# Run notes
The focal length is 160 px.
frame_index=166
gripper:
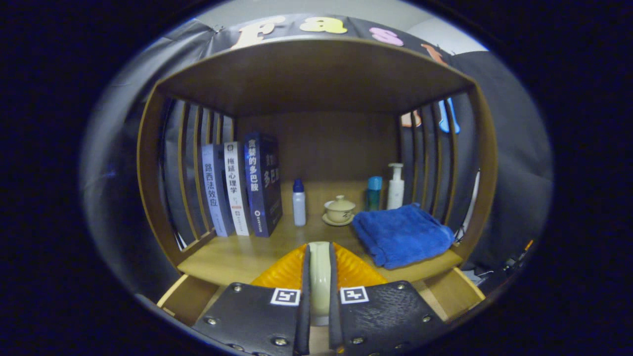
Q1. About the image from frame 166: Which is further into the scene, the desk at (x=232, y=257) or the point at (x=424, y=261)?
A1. The desk at (x=232, y=257)

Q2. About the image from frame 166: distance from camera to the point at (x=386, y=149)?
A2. About 480 millimetres

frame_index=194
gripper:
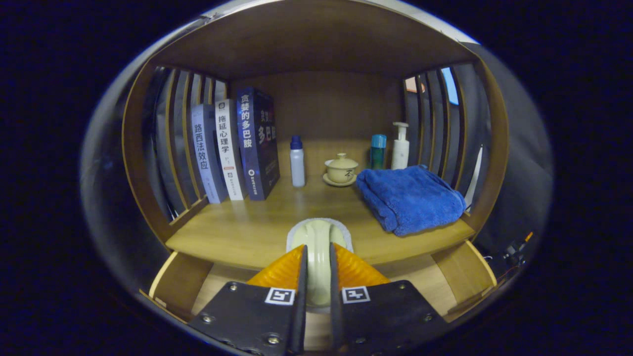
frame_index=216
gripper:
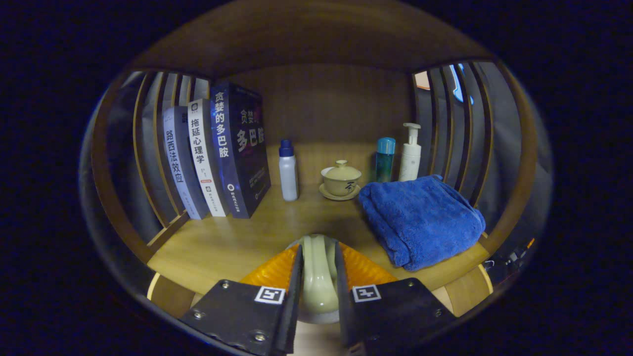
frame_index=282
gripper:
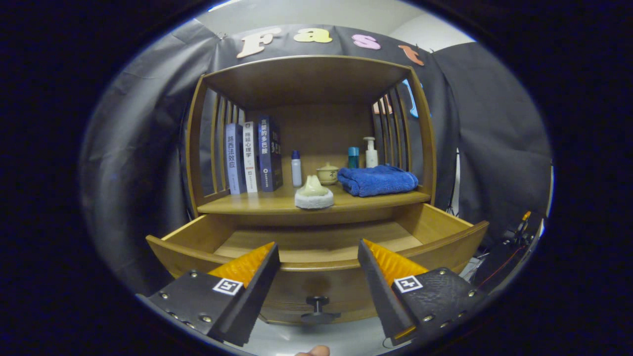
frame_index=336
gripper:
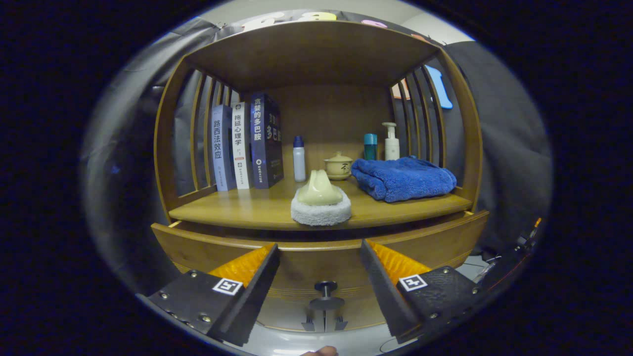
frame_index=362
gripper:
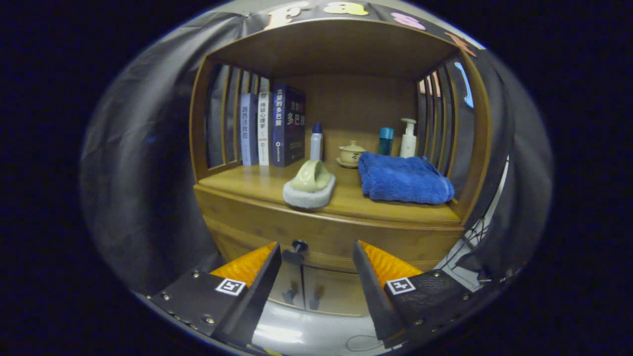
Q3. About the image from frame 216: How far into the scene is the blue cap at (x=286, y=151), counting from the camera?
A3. About 293 millimetres

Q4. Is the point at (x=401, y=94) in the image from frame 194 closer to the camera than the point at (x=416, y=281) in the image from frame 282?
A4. No

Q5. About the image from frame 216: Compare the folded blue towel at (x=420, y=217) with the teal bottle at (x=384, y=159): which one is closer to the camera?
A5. The folded blue towel

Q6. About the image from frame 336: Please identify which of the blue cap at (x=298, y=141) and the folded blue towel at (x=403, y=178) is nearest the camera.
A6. The folded blue towel

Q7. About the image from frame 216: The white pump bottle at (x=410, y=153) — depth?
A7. About 312 millimetres

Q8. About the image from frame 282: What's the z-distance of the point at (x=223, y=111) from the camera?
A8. About 384 millimetres

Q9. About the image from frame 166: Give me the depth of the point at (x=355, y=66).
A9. About 195 millimetres

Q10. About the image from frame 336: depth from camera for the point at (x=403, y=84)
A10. About 363 millimetres

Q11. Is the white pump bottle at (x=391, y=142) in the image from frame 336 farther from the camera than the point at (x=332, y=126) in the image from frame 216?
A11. Yes

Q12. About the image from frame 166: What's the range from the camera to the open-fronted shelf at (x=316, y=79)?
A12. About 246 millimetres

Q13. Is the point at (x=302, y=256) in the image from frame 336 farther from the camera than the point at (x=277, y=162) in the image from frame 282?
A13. No

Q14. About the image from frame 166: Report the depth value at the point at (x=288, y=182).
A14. About 490 millimetres

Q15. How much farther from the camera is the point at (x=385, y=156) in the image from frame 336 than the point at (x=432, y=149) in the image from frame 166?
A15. 140 millimetres

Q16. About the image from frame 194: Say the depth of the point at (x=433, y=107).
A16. About 263 millimetres

